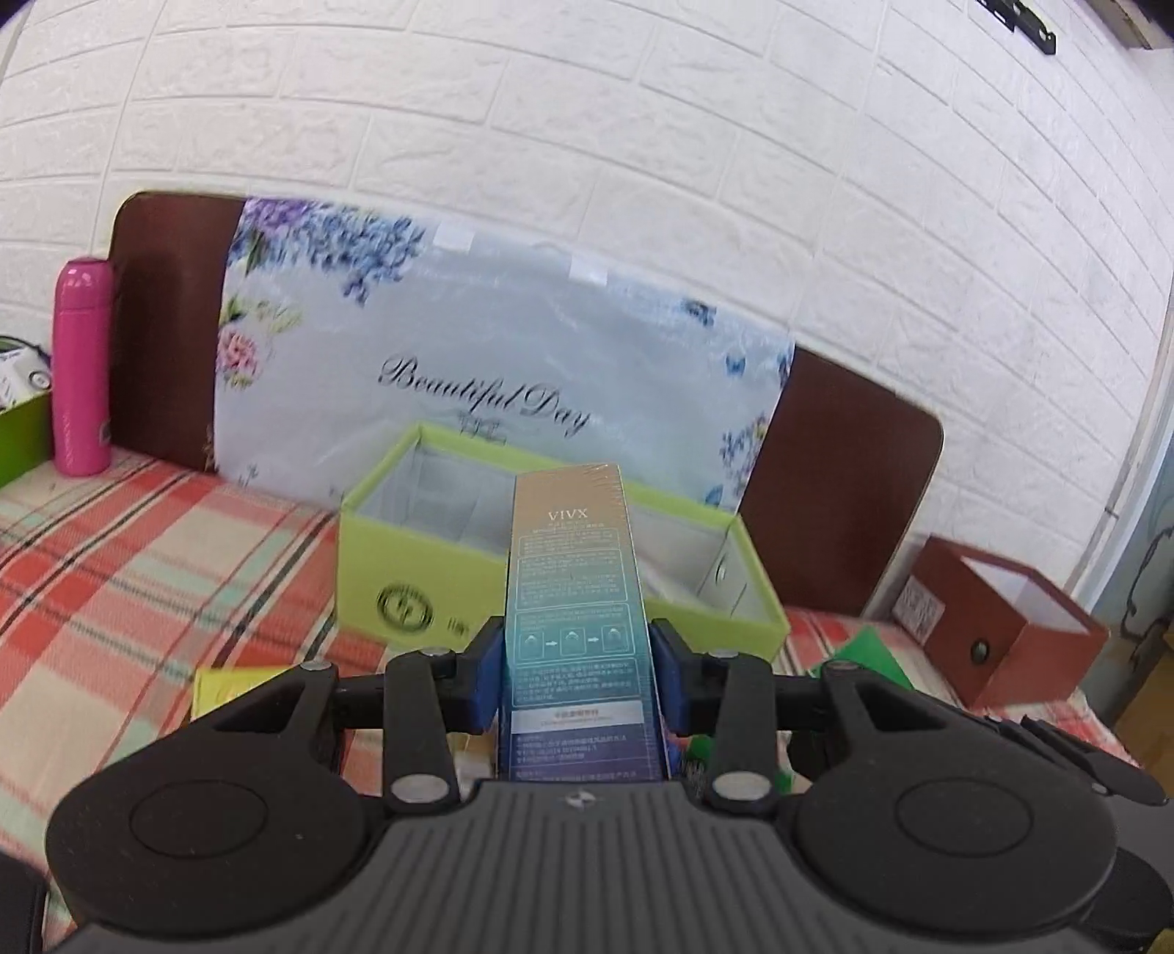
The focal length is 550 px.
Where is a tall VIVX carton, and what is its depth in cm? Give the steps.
Pixel: (574, 588)
Edge pixels: (505, 622), (646, 622)
Span in pixels = 646 − 505 = 141 px
Actual span ≈ 3.6 cm
Distance from the camera = focal length × actual span / span in pixels = 550 × 3.6 / 141 = 14.0 cm
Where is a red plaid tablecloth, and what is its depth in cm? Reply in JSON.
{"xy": [133, 558], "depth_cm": 29.2}
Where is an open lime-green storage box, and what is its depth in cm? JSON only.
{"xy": [412, 573], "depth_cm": 29.9}
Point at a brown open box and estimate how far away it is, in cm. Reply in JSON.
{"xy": [1013, 632], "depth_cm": 38.5}
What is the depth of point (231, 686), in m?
0.231
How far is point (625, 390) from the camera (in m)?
0.433
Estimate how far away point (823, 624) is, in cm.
49.7
